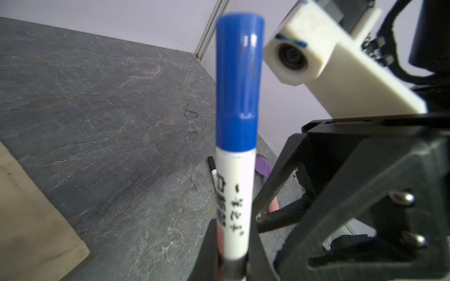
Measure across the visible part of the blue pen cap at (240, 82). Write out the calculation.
True size ≈ 1.2 cm
Edges: (216, 82), (259, 83)
Apparent size = sqrt((259 - 216)^2 + (83 - 82)^2) = 43 px
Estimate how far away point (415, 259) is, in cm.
7.4
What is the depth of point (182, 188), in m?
0.303
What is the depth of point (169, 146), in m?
0.342
